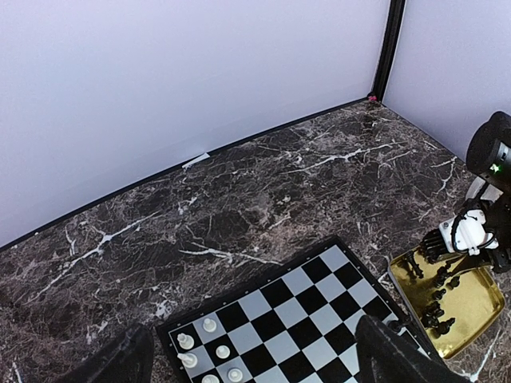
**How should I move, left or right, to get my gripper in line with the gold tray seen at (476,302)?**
right

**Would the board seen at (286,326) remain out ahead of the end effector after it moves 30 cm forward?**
nope

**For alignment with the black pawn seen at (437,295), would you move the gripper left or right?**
right

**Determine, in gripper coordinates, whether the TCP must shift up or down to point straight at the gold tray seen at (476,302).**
down

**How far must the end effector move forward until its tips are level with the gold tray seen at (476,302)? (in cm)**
about 14.3 cm

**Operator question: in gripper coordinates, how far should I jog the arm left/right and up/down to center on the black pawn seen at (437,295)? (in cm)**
27.1 cm right / 17.8 cm down

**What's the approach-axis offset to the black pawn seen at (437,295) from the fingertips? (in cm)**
about 16.5 cm

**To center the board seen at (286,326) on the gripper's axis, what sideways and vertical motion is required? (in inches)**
1.6 in right / 7.1 in down

